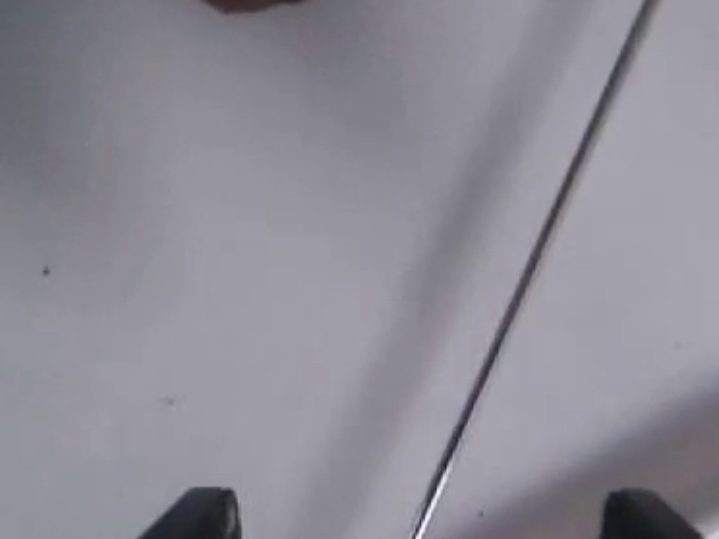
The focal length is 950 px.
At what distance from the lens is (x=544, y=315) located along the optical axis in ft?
0.492

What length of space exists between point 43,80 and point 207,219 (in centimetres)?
3.0

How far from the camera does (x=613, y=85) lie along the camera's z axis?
0.142 meters

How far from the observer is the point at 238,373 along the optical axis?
15.3 centimetres

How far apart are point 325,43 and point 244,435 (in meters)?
0.063

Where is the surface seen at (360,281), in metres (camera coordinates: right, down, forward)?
(0.000, 0.002, 0.149)

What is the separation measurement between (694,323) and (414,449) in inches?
1.95

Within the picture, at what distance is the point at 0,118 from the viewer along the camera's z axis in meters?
0.145

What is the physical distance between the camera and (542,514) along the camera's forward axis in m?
0.157

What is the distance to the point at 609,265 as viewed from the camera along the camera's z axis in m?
0.148

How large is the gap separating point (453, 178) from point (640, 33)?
0.114 ft

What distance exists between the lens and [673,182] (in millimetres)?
145

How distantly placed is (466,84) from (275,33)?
0.029 metres

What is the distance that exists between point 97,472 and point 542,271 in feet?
0.257

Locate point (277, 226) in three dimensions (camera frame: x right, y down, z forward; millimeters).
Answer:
(-13, -7, 148)

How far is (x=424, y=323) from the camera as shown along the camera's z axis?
150mm

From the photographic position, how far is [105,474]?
15.7 cm

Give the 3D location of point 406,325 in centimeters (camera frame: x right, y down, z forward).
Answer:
(0.8, 0.9, 15.1)
